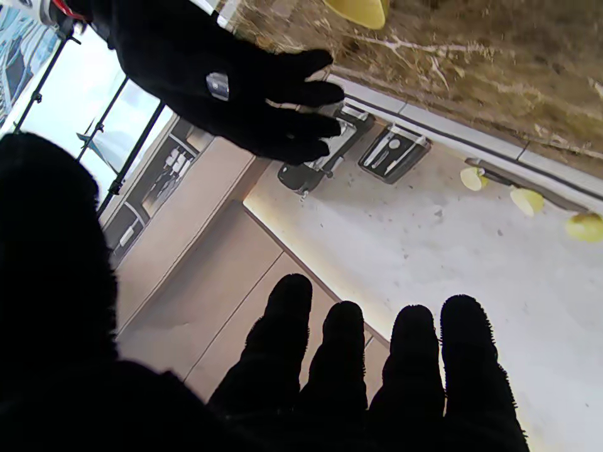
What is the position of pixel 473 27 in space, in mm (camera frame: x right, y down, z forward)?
(165, -191, 328)

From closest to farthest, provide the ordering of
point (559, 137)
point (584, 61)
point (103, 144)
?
point (584, 61) < point (559, 137) < point (103, 144)

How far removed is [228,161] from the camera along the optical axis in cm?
88.0

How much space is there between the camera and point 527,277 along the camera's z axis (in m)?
0.440

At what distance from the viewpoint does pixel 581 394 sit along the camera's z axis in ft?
1.206

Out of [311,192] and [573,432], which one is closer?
[573,432]

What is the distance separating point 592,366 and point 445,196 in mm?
286

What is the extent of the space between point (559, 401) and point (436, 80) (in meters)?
0.423

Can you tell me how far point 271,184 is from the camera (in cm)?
75.2

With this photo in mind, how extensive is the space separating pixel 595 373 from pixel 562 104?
0.977 feet

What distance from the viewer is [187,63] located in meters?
0.181

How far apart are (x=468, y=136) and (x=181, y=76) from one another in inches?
19.76

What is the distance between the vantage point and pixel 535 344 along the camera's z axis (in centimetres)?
40.6

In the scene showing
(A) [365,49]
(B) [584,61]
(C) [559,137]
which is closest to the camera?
(B) [584,61]

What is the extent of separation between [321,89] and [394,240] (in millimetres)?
355

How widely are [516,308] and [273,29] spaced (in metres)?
0.625

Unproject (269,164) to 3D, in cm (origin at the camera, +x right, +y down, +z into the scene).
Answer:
(-7.1, -14.0, 78.1)

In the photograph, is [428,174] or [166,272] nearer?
[428,174]

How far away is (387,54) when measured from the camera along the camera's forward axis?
1.596 ft

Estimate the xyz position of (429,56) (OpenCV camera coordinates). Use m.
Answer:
(0.157, -0.208, 0.419)

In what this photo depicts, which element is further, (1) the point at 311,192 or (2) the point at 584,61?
(1) the point at 311,192

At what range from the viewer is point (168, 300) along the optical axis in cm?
79.4

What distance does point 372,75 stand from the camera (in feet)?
1.940
